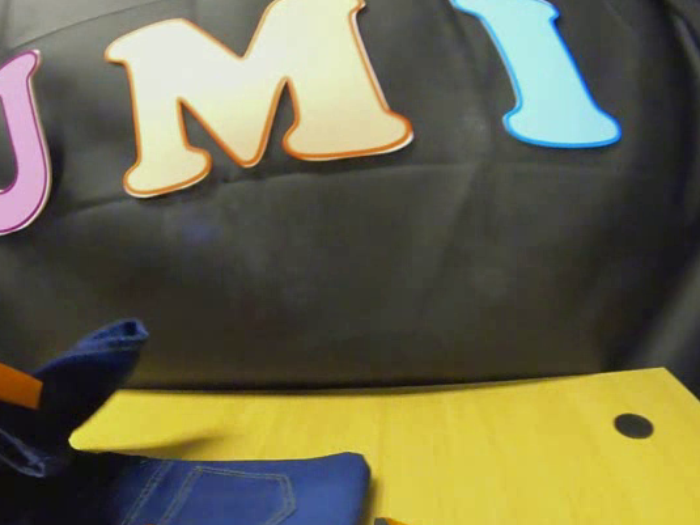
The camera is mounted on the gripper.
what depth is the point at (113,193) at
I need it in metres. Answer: 0.508 m.
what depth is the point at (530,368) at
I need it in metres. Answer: 0.529 m.
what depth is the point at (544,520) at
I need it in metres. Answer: 0.271 m.
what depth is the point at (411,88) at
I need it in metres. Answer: 0.480 m.
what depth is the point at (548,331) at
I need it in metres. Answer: 0.514 m.
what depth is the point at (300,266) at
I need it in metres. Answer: 0.518 m.
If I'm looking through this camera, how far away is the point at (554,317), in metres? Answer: 0.509 m.
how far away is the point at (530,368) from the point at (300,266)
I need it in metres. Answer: 0.351 m.
